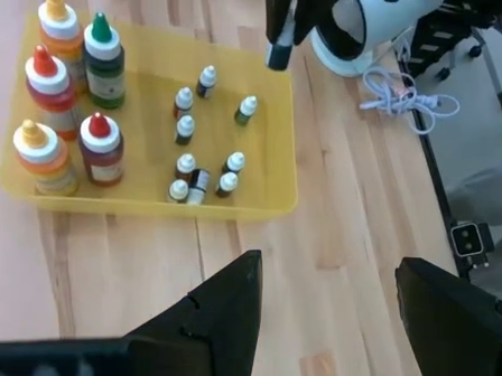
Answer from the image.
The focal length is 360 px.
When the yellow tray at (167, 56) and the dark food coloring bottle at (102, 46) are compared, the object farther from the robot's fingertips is the yellow tray.
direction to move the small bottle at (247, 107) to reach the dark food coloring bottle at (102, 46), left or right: left
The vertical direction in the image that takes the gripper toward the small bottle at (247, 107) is up.
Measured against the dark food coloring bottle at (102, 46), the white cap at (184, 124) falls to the right in the image.
